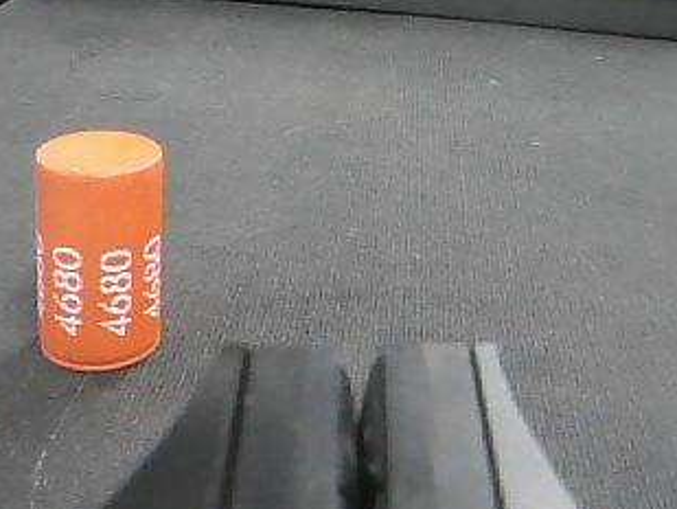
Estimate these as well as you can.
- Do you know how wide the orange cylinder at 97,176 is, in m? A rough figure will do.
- 0.04 m.
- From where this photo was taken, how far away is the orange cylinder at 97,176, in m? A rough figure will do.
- 0.37 m.
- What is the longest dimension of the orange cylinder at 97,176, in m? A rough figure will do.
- 0.09 m.
